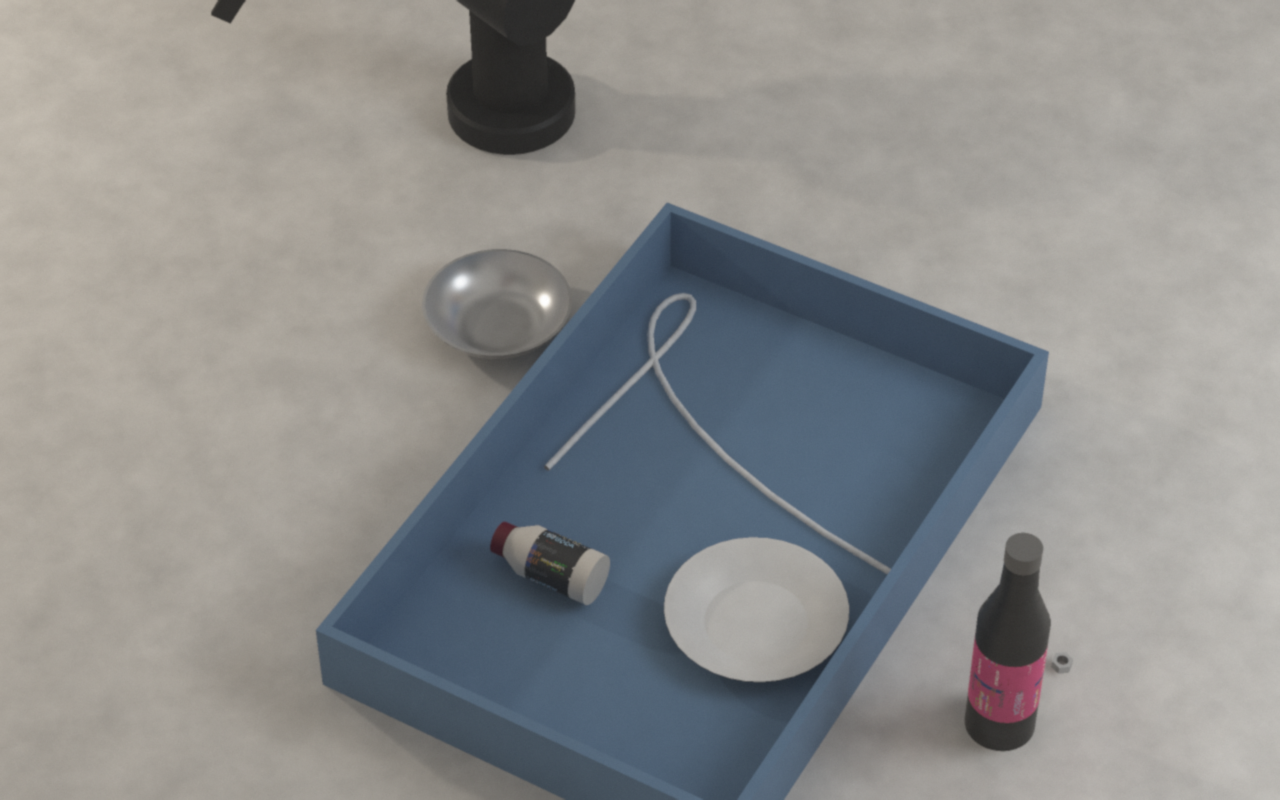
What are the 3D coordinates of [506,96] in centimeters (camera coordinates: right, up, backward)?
(-13.3, 30.3, -302.9)

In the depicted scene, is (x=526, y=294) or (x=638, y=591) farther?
(x=526, y=294)

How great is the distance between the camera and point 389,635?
263.2cm

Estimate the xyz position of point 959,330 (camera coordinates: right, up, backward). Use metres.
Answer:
(0.294, 0.064, -2.791)

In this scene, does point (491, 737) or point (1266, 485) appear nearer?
point (491, 737)

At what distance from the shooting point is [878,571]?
268.0cm

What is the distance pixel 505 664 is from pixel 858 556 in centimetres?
33.1

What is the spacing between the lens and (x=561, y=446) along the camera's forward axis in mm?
2782

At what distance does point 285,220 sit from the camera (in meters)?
2.991

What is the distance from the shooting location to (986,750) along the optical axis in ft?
8.368

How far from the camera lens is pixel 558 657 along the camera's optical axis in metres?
2.615

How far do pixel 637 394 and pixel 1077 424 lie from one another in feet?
1.340

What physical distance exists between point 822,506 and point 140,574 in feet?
2.005

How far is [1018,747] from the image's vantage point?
2551 millimetres

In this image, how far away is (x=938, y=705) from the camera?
2.583 metres

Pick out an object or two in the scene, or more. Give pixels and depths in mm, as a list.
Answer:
- bottle (1009, 652): 2452 mm

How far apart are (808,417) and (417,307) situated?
397 millimetres

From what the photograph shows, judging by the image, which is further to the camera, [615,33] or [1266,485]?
[615,33]
